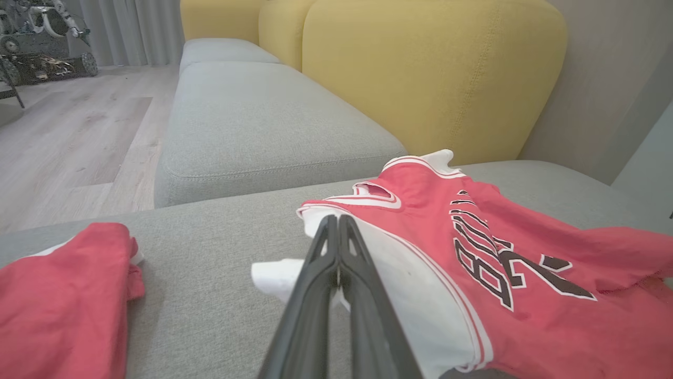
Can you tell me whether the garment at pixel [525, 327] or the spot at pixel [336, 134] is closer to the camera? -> the garment at pixel [525, 327]
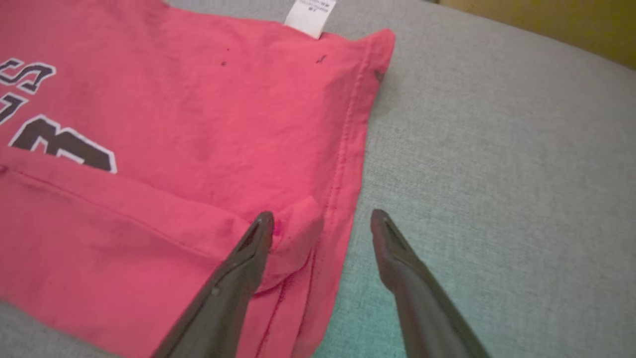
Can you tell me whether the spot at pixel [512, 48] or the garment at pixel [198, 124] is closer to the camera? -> the garment at pixel [198, 124]
